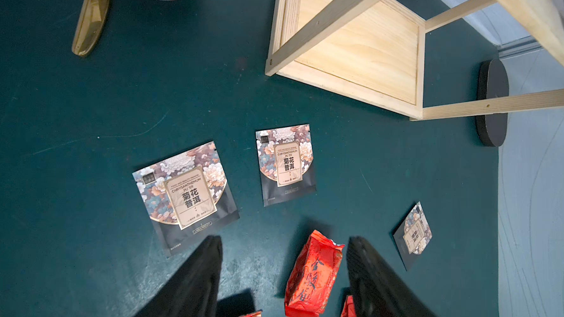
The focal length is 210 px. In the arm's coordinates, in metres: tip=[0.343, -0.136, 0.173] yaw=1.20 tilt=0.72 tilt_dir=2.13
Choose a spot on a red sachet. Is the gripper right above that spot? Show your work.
Red sachet: at (314, 276)
Going straight down, the gripper lands at: (218, 189)
Offset right in the image ~ 0.111 m
Offset up in the image ~ -0.103 m
Image right, in the arm's axes = (cos(yaw), sin(yaw)) = (cos(1.20), sin(1.20)) = (0.362, 0.932)
Image up, in the arm's axes = (-sin(yaw), cos(yaw)) = (-0.932, 0.362)
Move = offset right * image right + offset up * image up = 0.111 * (0.362, 0.932) + (-0.103) * (-0.932, 0.362) = (0.136, 0.066) m
New position = tip + move = (0.343, -0.136) + (0.136, 0.066) = (0.479, -0.070) m
Distance to move = sqrt(0.136**2 + 0.066**2) = 0.151 m
Lined up (within 0.02 m)? 0.151 >= 0.02, so no
